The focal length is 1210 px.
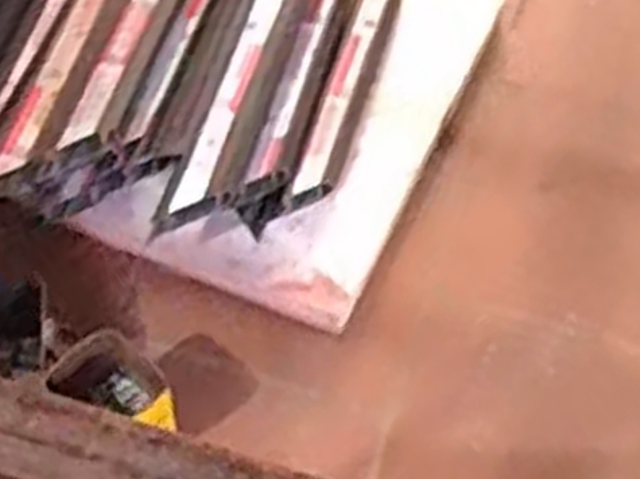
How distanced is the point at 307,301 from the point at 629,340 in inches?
16.75

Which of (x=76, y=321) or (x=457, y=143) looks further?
(x=457, y=143)

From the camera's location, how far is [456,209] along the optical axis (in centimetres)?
173.6

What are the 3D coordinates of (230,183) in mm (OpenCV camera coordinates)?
(-115, -72, 1550)

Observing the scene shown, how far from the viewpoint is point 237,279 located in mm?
1635

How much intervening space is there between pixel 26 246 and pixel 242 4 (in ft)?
1.50

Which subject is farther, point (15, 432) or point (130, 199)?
point (130, 199)

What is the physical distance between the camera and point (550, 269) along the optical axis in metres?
1.67

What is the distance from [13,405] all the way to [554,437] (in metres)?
1.05

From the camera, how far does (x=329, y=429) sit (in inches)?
61.76

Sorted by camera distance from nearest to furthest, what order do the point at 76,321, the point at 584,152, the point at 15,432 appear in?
1. the point at 15,432
2. the point at 76,321
3. the point at 584,152

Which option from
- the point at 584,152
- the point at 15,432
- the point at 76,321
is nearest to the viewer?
the point at 15,432

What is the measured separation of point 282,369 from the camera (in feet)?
5.25

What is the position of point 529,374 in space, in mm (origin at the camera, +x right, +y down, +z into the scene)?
(273, 177, 1591)

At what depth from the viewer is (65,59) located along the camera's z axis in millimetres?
1667

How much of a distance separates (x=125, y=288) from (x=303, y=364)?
261mm

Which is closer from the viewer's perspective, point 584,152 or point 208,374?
point 208,374

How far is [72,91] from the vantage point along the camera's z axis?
5.365 feet

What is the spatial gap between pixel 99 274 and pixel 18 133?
0.22 metres

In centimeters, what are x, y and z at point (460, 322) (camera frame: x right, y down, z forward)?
(19.0, 11.3, 163.6)

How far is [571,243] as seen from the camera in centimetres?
168.7

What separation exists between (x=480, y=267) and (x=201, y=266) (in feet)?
1.26

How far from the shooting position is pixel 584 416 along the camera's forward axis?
1564 millimetres
